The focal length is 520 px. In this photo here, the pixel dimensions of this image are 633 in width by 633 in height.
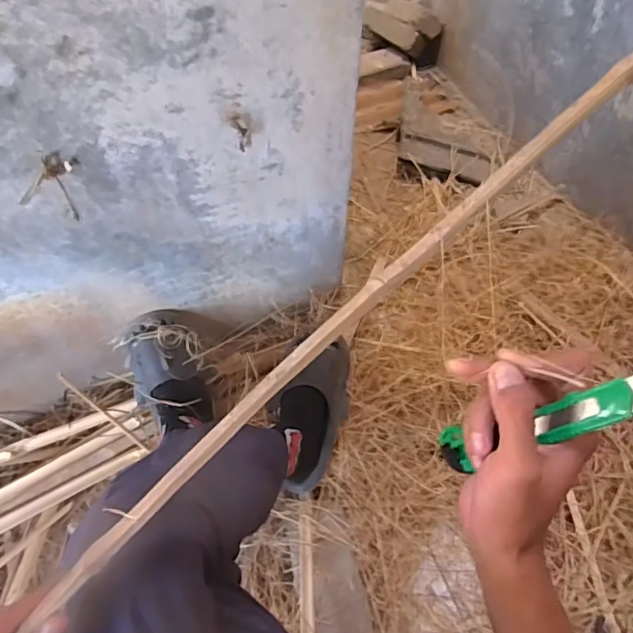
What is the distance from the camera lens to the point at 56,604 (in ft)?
1.108

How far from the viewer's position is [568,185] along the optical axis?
1.380 m

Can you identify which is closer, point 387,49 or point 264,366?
point 264,366

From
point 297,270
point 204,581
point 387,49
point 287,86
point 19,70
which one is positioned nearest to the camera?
point 204,581

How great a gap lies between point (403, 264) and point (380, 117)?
1443mm

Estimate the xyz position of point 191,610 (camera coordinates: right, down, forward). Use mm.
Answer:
(-98, 231, 397)

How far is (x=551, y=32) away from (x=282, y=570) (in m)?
1.242

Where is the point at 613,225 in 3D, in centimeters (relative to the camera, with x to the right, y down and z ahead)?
(69.8, -21.3, 122.7)

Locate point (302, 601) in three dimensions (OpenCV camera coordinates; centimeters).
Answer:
(-2.2, 44.5, 79.1)

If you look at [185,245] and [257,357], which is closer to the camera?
[185,245]

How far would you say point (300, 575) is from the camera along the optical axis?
2.667 ft

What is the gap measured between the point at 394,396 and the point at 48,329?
62.2 cm

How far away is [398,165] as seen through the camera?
141.1 cm

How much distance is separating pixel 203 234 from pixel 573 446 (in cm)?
67.1

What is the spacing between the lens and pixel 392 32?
5.323 feet

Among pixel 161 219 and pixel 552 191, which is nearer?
pixel 161 219

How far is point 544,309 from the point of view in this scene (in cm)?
109.8

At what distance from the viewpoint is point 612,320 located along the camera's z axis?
103.5 cm

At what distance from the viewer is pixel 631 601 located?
82.0 cm

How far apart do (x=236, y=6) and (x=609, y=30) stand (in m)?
0.913

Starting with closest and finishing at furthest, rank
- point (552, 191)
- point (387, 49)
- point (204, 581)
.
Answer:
point (204, 581) < point (552, 191) < point (387, 49)

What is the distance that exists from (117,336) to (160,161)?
0.362 m

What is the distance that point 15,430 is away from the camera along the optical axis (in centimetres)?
103.9
